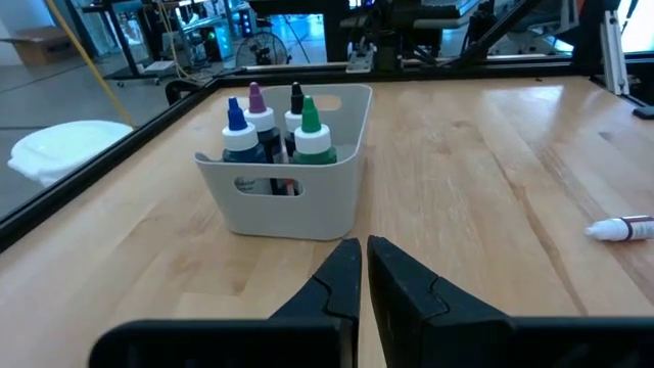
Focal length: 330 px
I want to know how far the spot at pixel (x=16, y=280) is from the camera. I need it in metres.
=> approx. 0.285 m
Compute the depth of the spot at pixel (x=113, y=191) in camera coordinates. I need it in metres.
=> approx. 0.397 m
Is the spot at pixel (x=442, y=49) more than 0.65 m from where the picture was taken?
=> yes
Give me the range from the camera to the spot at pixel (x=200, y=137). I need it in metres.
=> approx. 0.513 m
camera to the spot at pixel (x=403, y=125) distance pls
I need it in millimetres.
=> approx. 488 mm
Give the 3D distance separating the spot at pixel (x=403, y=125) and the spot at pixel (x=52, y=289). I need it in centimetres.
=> approx. 43.9 cm
